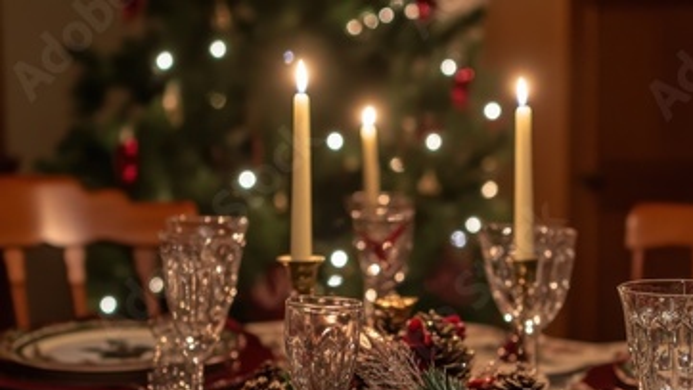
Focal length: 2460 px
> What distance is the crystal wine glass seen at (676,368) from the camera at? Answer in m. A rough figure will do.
1.80 m
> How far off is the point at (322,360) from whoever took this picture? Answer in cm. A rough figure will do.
181 cm
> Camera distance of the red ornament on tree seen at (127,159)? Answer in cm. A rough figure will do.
387 cm
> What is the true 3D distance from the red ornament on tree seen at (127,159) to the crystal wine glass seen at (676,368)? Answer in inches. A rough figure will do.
87 in
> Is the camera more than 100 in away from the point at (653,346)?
no
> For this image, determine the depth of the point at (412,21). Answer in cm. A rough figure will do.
402 cm
